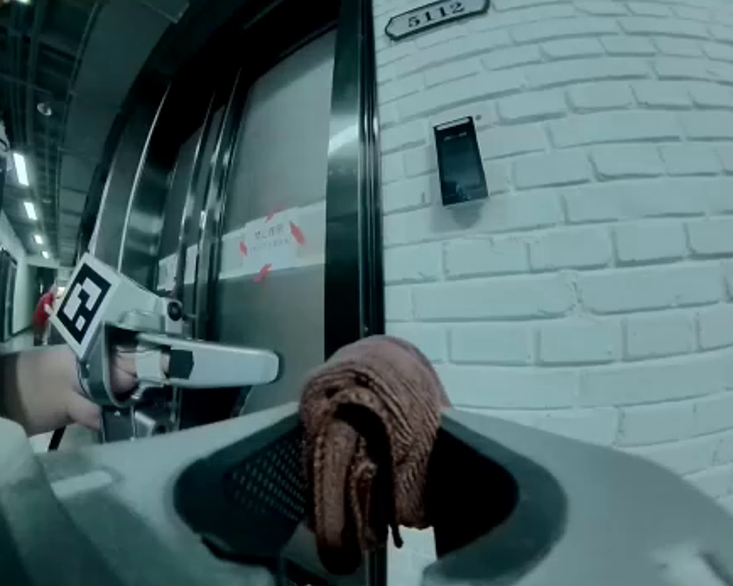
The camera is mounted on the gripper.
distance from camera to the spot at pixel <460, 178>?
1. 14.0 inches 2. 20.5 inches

1. 14.0 inches

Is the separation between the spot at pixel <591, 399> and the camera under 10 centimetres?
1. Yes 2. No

2. No

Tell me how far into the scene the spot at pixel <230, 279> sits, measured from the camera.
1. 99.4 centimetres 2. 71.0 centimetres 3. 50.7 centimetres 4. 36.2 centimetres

1. 99.4 centimetres

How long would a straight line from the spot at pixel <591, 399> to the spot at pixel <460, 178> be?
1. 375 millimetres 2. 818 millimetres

1. 375 millimetres

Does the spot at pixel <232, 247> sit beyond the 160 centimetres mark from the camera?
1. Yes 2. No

2. No

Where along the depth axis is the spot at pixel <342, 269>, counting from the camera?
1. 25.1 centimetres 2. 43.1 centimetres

2. 43.1 centimetres

